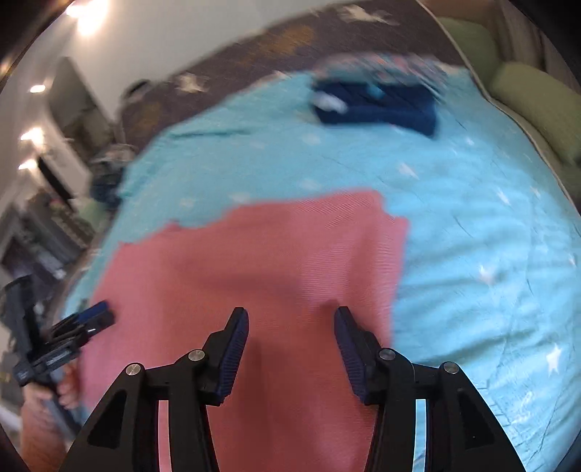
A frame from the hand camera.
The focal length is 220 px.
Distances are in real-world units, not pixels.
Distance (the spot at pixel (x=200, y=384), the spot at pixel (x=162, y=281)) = 18.5 cm.
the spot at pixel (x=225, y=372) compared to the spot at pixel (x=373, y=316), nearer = The spot at pixel (x=225, y=372).
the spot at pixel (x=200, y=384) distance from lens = 6.4 cm.
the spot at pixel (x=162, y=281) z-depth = 21.3 cm.
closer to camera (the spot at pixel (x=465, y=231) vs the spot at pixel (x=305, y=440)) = The spot at pixel (x=305, y=440).
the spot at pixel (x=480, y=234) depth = 14.0 cm.
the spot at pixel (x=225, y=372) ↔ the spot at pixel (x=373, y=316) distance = 8.2 cm.
